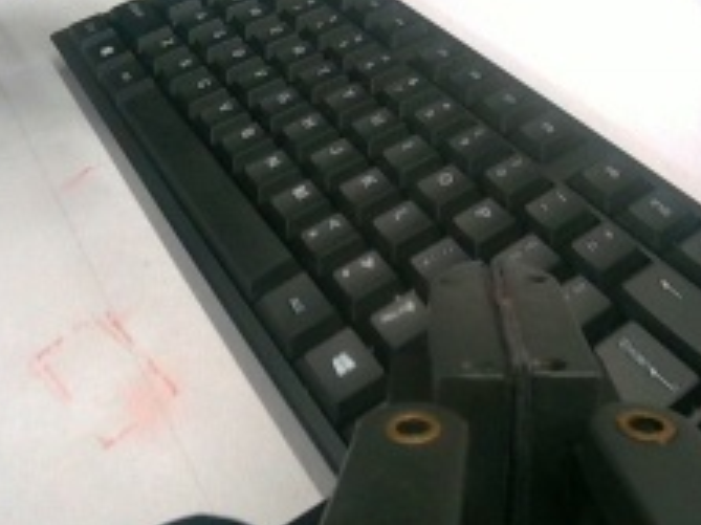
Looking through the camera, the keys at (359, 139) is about 22.8 cm away.
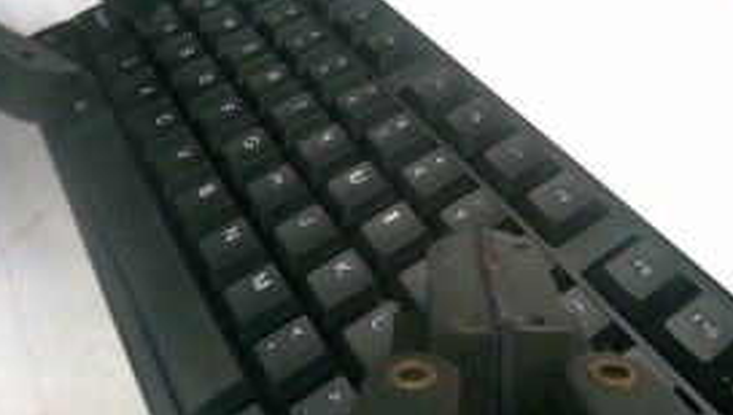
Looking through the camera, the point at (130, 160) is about 19.0 cm away.
